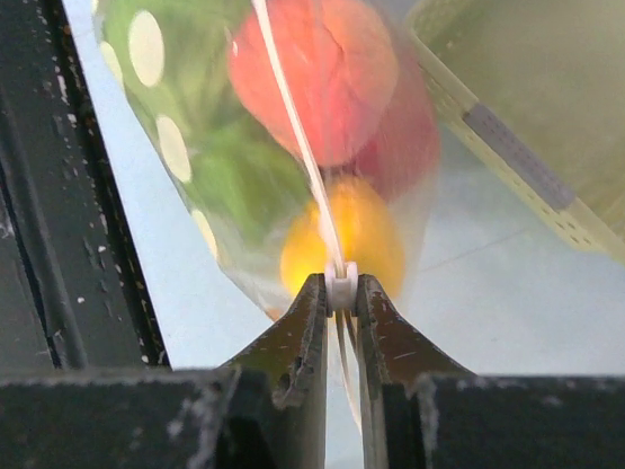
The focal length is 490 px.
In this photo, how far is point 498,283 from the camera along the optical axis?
35.5 centimetres

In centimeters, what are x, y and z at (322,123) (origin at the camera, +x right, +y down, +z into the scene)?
(0.4, -3.7, 16.1)

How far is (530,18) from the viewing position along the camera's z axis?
35.8 centimetres

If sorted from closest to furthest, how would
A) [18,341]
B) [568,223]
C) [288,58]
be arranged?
[288,58] < [568,223] < [18,341]

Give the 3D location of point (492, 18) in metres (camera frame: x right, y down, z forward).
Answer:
(0.138, -0.165, 0.358)

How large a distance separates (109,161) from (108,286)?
9.0 centimetres

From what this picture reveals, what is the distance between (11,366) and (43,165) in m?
0.142

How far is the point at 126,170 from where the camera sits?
1.179ft

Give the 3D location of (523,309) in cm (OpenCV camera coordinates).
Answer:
(15.9, 5.6, 35.5)

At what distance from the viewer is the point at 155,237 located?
0.358 metres

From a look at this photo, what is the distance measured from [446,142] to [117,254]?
25.3cm

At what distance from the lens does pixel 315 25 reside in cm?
16.6

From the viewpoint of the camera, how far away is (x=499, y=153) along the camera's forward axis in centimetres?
28.1

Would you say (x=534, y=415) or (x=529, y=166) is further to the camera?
(x=529, y=166)

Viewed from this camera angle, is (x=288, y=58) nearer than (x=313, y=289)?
No

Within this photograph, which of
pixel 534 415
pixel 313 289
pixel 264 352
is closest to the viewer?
pixel 534 415

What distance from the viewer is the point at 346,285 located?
5.21 inches

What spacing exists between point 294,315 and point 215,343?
266 millimetres

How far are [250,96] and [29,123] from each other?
260 mm

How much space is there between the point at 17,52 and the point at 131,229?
150 millimetres

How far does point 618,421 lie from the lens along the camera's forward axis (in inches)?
1.22

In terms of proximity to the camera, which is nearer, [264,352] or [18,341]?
[264,352]

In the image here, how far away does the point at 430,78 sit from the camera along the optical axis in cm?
28.0
